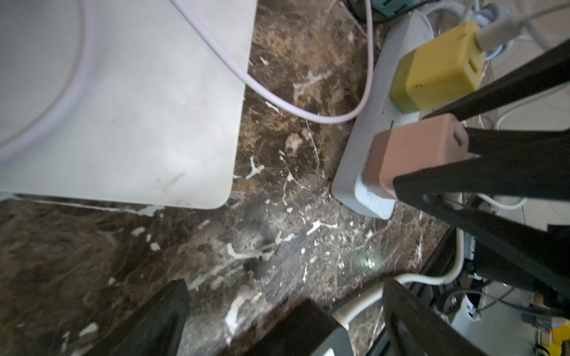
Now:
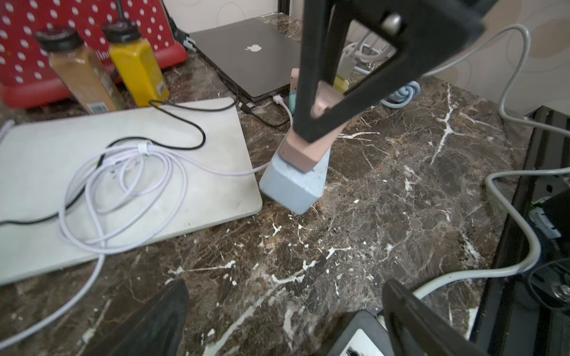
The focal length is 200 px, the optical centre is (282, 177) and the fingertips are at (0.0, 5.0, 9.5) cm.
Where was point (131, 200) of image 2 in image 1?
out of view
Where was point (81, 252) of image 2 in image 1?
out of view
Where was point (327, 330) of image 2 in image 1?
[278, 322]
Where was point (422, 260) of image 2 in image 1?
[387, 254]
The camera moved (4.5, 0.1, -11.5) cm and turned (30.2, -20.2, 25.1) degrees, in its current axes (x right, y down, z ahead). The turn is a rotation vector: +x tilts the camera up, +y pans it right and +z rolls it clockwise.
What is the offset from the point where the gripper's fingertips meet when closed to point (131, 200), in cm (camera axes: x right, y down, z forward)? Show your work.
Match in image 1: out of view, so can't triangulate
Estimated depth: about 22.0 cm
Right of the camera = (x - centre x) * depth / focal length = (131 - 282) * 22.0 / 200 = -16.6 cm
Down from the camera = (y - centre y) * depth / focal length = (200 - 177) * 22.0 / 200 = 2.5 cm
Offset = (right, down, depth) - fingertips = (-16.6, 2.5, 22.0) - (0.0, 5.0, 9.5) = (-16.6, -2.5, 12.5) cm
Between the fingers? no
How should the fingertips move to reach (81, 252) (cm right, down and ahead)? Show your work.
Match in image 1: out of view, so can't triangulate
Estimated depth: about 18.6 cm
Right of the camera: about -18.8 cm
Down from the camera: about 6.5 cm
Offset = (right, down, depth) - fingertips = (-18.8, 6.5, 18.6) - (0.0, 5.0, 9.5) = (-18.8, 1.5, 9.1) cm
Between the fingers? no
